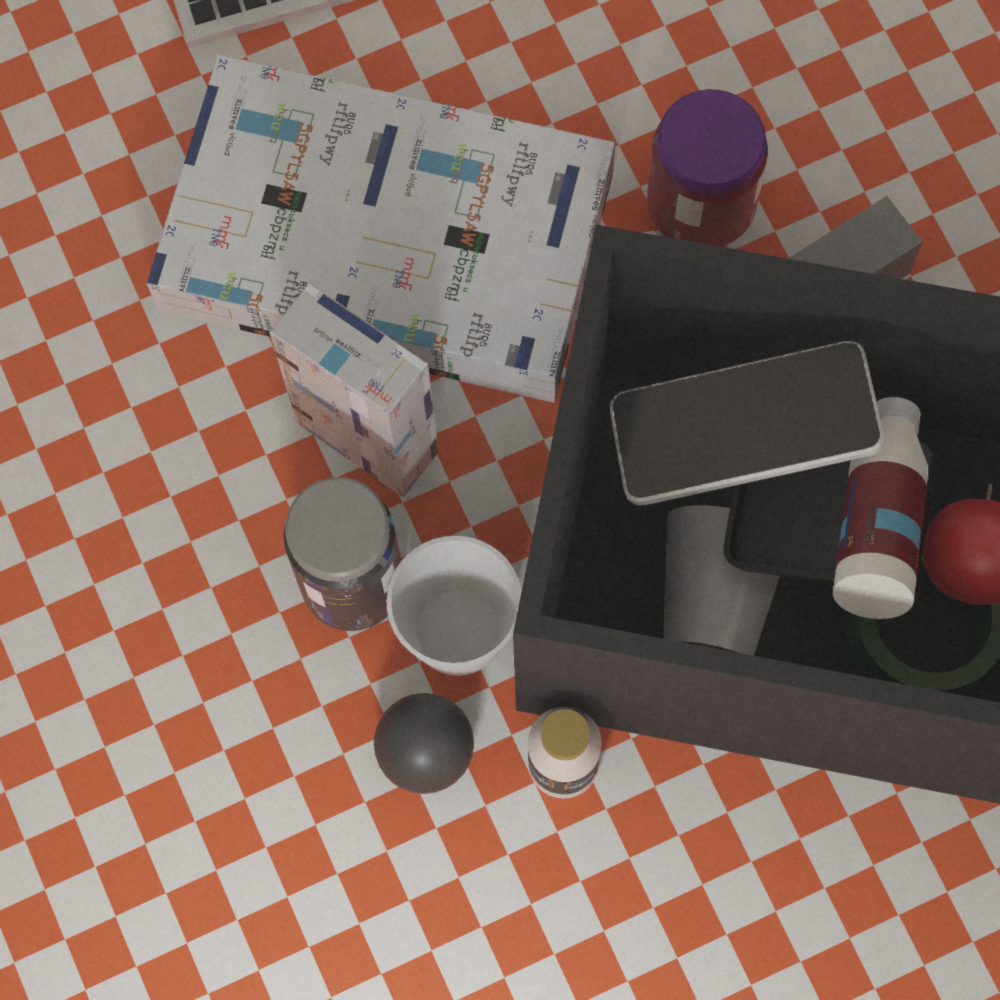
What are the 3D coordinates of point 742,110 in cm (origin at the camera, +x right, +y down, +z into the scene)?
(16.2, -26.0, 161.9)

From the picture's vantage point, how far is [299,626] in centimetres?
163.2

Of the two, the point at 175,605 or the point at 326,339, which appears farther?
the point at 175,605

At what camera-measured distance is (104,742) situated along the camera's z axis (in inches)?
63.45

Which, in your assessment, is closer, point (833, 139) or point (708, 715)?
point (708, 715)

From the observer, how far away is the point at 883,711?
1406mm

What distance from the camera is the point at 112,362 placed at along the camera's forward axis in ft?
5.540

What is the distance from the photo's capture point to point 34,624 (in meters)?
1.635

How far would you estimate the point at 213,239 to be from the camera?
1655 mm

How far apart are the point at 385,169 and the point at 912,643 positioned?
48.1cm

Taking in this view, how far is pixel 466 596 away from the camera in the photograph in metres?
1.633

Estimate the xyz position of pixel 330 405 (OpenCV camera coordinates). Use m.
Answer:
(-0.109, -0.061, 1.564)

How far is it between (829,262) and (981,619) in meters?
0.260

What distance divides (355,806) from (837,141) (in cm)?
58.2

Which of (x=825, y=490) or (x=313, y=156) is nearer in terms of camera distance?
(x=825, y=490)

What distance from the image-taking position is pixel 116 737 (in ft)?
5.290

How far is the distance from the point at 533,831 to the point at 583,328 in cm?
34.8

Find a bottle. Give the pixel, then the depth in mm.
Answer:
[564, 752], 1501 mm

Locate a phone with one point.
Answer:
(746,423)
